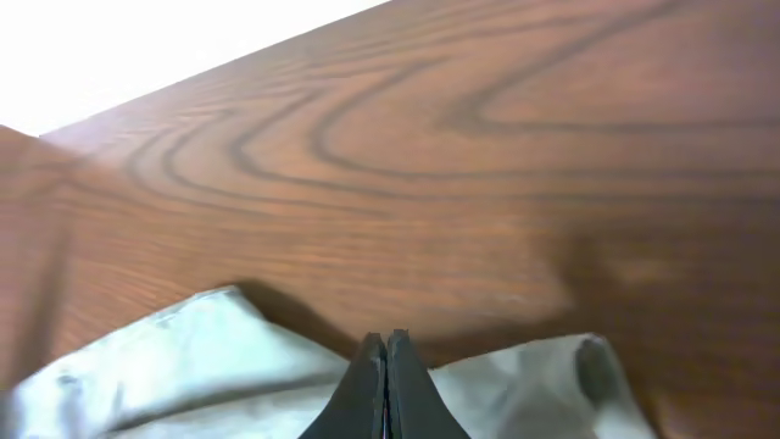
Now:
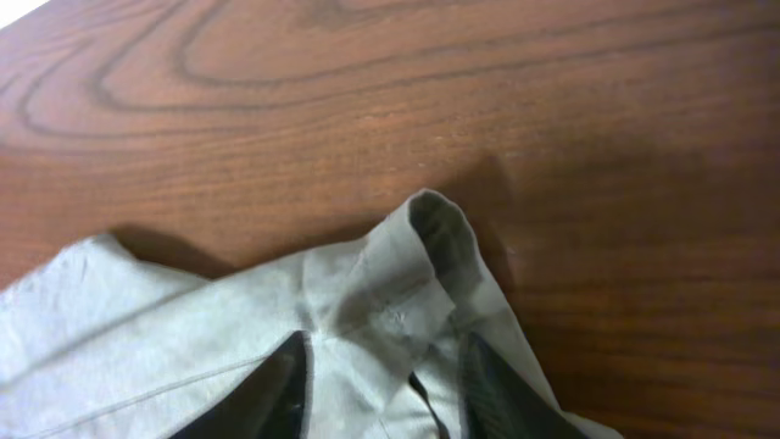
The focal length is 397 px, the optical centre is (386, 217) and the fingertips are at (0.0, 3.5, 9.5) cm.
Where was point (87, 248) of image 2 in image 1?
[221, 299]
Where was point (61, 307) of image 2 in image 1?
[190, 348]
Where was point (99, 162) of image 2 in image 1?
[232, 219]
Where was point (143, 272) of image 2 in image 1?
[273, 333]
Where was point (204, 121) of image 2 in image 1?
[338, 199]
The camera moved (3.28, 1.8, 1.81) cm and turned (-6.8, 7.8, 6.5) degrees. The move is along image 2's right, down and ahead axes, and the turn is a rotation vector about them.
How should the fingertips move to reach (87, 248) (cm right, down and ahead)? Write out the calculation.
Match in image 1: (221, 299)
Lens distortion: small
With the camera's turn undone = (221, 299) rotated by (6.8, -7.8, -6.5) degrees = (166, 277)
Disparity in x = 166 - 87 = 79 px
Pixels from centre = 166 - 386 = -220 px
Depth = (focal length * move right - pixels from centre * move ahead) / disparity = (397 * 3.28 - (-220) * 1.81) / 79 = (1302.16 - (-398.2)) / 79 = 1700.36 / 79 = 21.5 cm
Right of the camera ≈ -16.4 cm
Down from the camera ≈ 1.7 cm
Offset = (right, down, depth) - fingertips = (-16.4, 1.7, 21.5) - (0.0, 3.5, 9.5) = (-16.4, -1.8, 12.0) cm
Between the fingers? no
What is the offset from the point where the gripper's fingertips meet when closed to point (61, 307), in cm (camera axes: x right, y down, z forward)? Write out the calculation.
Match in image 1: (190, 348)
Lens distortion: small
With the camera's turn undone = (190, 348) rotated by (6.8, -7.8, -6.5) degrees = (141, 331)
Disparity in x = 141 - 61 = 80 px
Pixels from centre = 141 - 386 = -245 px
Depth = (focal length * move right - pixels from centre * move ahead) / disparity = (397 * 3.28 - (-245) * 1.81) / 80 = (1302.16 - (-443.45)) / 80 = 1745.61 / 80 = 21.8 cm
Right of the camera ≈ -18.1 cm
Down from the camera ≈ 5.0 cm
Offset = (right, down, depth) - fingertips = (-18.1, 5.0, 21.8) - (0.0, 3.5, 9.5) = (-18.1, 1.5, 12.3) cm
Between the fingers? no
